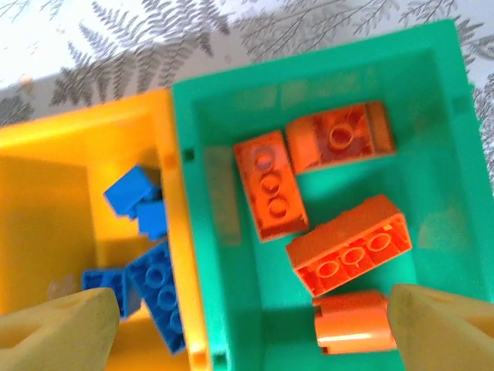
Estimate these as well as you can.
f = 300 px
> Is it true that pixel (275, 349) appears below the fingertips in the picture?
Yes.
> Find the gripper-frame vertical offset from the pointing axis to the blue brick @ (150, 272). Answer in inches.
The up/down offset of the blue brick @ (150, 272) from the tool axis, in gripper coordinates, is 2.4 in down.
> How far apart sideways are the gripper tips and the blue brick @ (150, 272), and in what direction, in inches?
Looks like 2.5 in left.
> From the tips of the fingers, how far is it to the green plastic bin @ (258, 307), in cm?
Something like 10.1 cm.
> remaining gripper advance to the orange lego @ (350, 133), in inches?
That'd be 3.9 in.
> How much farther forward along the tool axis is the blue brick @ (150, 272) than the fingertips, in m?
0.083 m ahead.
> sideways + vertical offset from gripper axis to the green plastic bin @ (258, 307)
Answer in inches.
It's 0.2 in right and 3.0 in down in the gripper's frame.
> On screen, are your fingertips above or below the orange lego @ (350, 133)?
In the picture, the fingertips are below the orange lego @ (350, 133).
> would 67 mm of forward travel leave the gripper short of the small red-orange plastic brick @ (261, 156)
yes
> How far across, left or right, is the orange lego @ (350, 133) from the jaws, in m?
About 0.058 m right, I think.
